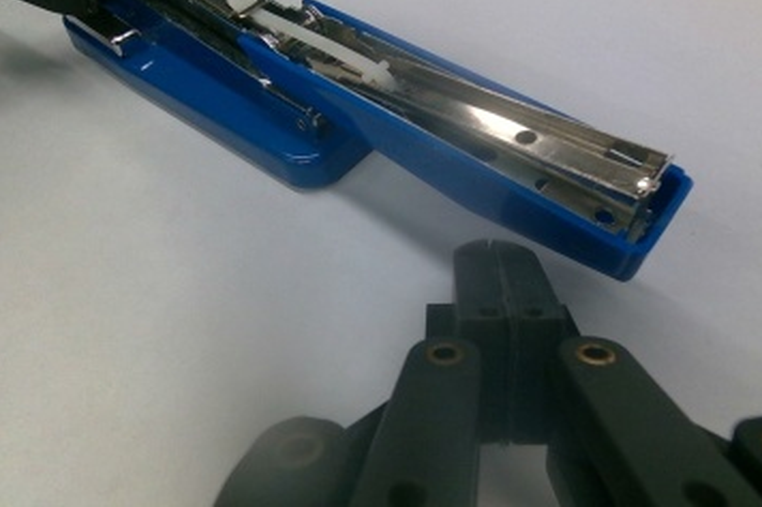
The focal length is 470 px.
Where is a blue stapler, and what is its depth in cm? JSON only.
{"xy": [300, 84], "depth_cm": 11.8}
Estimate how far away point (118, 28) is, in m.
0.150
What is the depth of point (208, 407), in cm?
10.2
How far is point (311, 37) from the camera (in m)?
0.120
